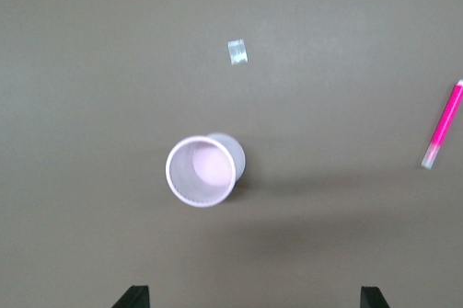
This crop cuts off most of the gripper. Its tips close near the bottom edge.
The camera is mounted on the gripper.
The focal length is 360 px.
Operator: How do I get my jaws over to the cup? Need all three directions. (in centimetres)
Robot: left 9.7, up 2.3 and forward 35.8
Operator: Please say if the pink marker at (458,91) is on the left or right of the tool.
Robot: right
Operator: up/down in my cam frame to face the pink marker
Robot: up
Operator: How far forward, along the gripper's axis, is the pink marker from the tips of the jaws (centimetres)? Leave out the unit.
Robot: 33.6
